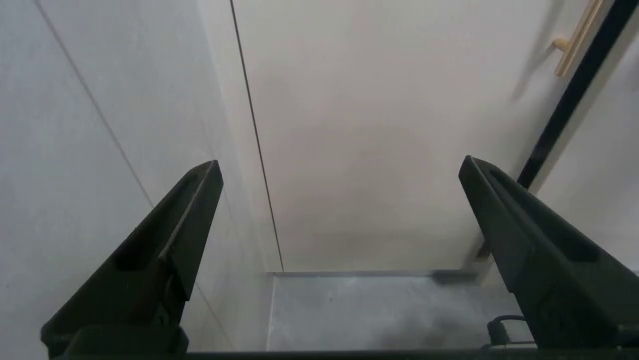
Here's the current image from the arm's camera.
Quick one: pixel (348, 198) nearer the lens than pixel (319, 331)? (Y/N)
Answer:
Y
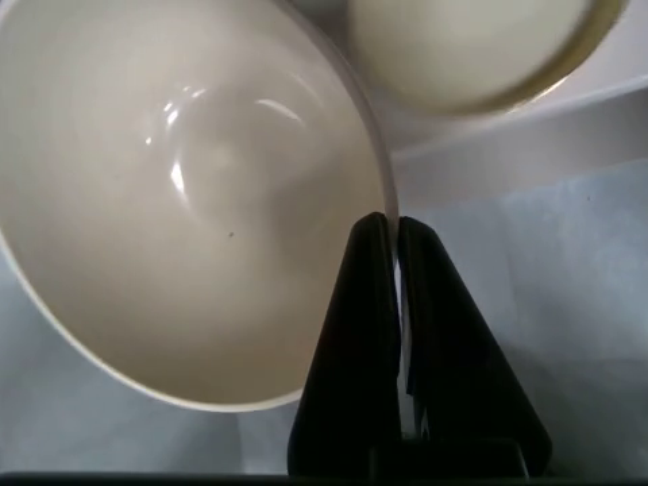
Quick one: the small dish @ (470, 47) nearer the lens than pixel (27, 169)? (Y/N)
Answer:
N
